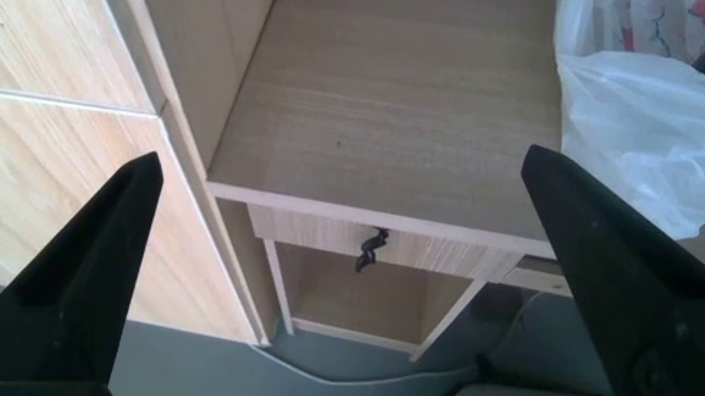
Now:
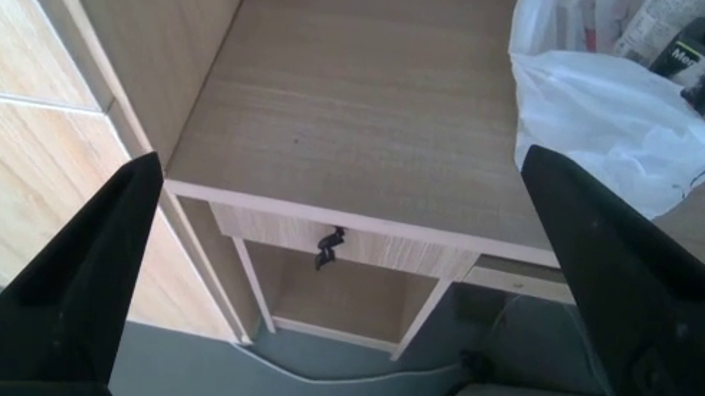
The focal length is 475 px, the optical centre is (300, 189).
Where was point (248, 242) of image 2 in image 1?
[280, 244]
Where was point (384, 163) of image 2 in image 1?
[429, 165]
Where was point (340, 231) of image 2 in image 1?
[383, 233]
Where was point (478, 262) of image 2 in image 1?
[520, 263]
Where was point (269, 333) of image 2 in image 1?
[288, 335]
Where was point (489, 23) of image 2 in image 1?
[524, 24]
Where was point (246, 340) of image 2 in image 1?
[265, 342]
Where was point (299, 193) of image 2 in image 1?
[345, 196]
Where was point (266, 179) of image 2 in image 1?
[311, 181]
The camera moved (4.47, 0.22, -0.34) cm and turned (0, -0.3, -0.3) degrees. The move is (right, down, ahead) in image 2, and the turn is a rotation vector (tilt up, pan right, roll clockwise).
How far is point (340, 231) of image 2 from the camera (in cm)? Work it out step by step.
Match in image 1: (383, 233)
Lens distortion: small
Without the rotation = (383, 233) rotated by (0, 0.3, 0.3) degrees = (385, 233)
Shift in x = 385 - 340 = 45 px
Pixels from centre = 385 - 300 = 85 px
Depth = (focal length * move right - pixels from centre * move ahead) / shift = (475 * 4.47 - 85 * (-0.34)) / 45 = (2123.25 - (-28.9)) / 45 = 2152.15 / 45 = 47.8 cm
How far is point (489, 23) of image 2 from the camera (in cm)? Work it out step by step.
Match in image 1: (524, 24)
Lens distortion: small
Without the rotation = (524, 24) rotated by (0, 0.3, 0.3) degrees = (528, 25)
Shift in x = 528 - 489 = 39 px
Pixels from centre = 528 - 300 = 228 px
Depth = (focal length * move right - pixels from centre * move ahead) / shift = (475 * 4.47 - 228 * (-0.34)) / 39 = (2123.25 - (-77.52)) / 39 = 2200.77 / 39 = 56.4 cm
